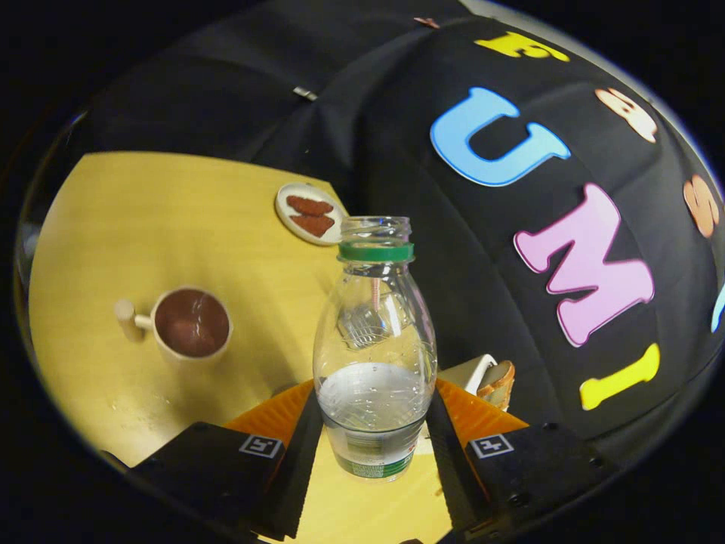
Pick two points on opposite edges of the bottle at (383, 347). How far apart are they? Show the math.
Physical span ≈ 5.4 cm
Endpoints: (314, 345), (435, 349)
Apparent span = sqrt((435 - 314)^2 + (349 - 345)^2) = 121 px
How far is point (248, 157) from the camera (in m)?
0.799
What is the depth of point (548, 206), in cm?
44.5
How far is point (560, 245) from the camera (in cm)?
44.6
